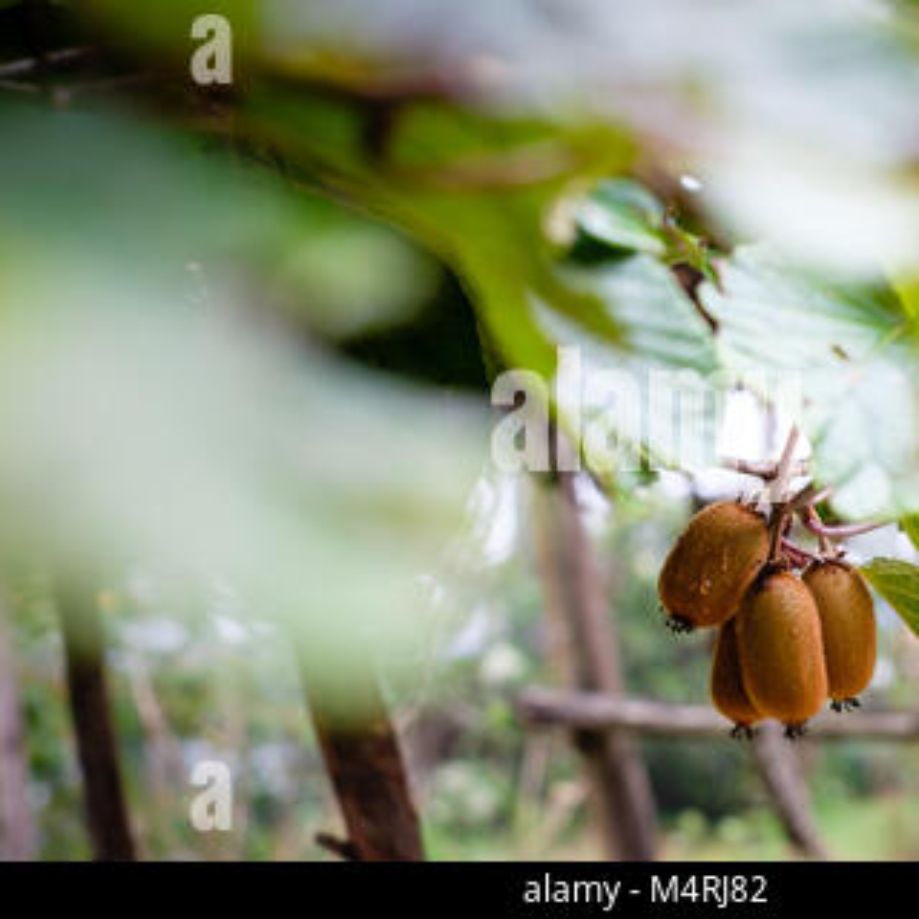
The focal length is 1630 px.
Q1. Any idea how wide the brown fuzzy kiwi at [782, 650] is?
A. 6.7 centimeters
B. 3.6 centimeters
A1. B. 3.6 centimeters

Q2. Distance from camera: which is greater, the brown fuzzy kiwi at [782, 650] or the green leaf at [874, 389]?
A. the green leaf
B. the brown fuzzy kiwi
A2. B. the brown fuzzy kiwi

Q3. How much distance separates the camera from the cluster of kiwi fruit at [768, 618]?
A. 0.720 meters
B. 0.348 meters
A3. A. 0.720 meters

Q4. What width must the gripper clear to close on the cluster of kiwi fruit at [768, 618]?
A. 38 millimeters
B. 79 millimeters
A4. B. 79 millimeters

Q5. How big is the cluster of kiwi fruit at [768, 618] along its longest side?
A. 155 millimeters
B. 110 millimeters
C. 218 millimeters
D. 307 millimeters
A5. B. 110 millimeters

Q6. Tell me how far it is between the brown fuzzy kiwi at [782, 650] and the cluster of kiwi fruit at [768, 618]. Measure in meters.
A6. 0.015 meters

